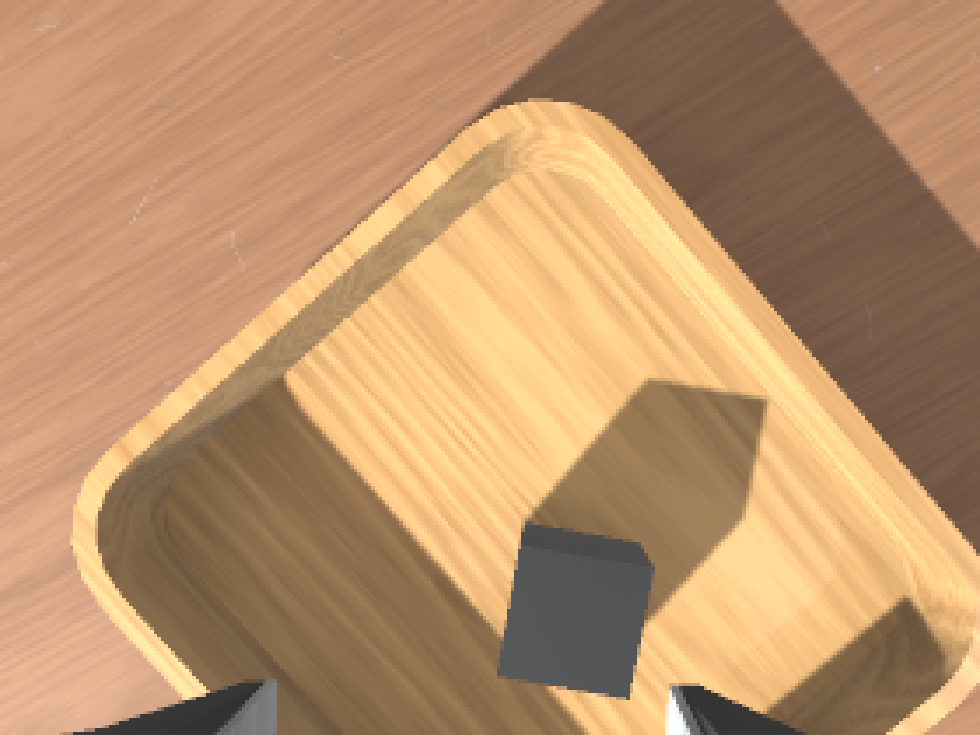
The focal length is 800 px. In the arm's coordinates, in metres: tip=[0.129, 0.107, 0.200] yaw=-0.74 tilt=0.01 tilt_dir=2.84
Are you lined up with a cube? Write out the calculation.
Cube: at (575, 610)
Where the gripper would land: (512, 542)
Error right in the image ≈ 0.019 m
Error up in the image ≈ -0.012 m
Image right, in the arm's axes = (cos(yaw), sin(yaw)) = (cos(-0.74), sin(-0.74)) = (0.738, -0.674)
Image up, in the arm's axes = (-sin(yaw), cos(yaw)) = (0.674, 0.738)
Move = error right × image right + error up × image up = 0.019 × (0.738, -0.674) + (-0.012) × (0.674, 0.738) = (0.006, -0.022) m
Goal = tip + move = (0.129, 0.107) + (0.006, -0.022) = (0.135, 0.085) m
Length of the move = √(0.006² + (-0.022)²) = 0.023 m
Lined up (within 0.02 m)? 0.023 ≥ 0.02, so no
